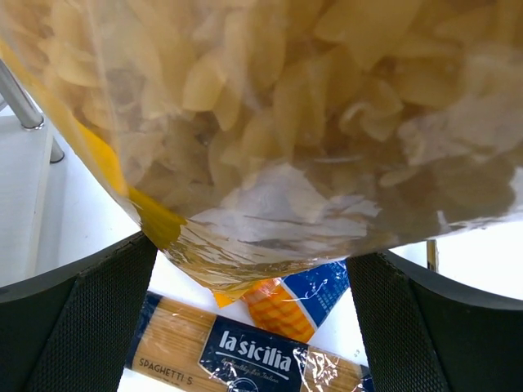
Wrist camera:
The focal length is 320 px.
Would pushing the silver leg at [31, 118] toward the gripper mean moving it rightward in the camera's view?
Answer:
yes
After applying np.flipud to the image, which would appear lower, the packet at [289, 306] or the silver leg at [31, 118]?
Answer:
the silver leg
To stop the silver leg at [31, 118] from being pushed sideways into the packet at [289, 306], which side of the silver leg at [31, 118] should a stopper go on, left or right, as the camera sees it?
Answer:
right
